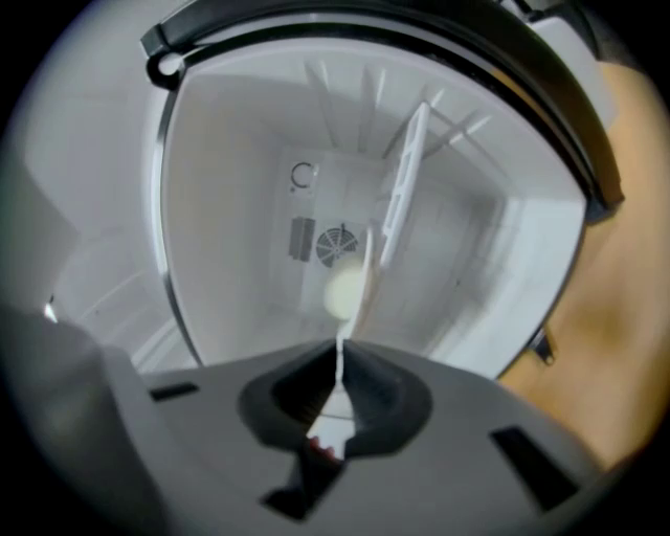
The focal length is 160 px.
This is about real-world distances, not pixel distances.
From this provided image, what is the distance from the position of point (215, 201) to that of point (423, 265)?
1.117 feet

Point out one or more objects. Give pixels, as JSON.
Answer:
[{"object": "food", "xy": [343, 294]}, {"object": "wire shelf", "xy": [404, 178]}]

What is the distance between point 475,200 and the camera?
0.224 metres

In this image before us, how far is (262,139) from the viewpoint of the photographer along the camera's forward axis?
0.165m

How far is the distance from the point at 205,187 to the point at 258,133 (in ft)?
0.325

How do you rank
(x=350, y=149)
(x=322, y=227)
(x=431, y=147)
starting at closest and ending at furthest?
(x=431, y=147), (x=350, y=149), (x=322, y=227)

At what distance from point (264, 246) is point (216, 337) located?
0.171 metres

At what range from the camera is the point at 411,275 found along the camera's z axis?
29.6 cm

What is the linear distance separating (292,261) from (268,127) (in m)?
0.232

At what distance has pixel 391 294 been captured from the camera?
316 mm

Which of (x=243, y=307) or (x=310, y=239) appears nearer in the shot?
(x=243, y=307)

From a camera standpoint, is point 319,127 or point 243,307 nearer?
point 319,127

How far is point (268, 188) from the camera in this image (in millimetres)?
234

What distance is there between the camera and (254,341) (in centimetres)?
25.1

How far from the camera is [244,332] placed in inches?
9.73

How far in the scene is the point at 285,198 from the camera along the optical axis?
0.269 m

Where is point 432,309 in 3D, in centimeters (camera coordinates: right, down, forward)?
(21.4, 9.9, 31.4)

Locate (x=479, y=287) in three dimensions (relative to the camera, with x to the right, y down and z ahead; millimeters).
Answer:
(233, 36, 204)
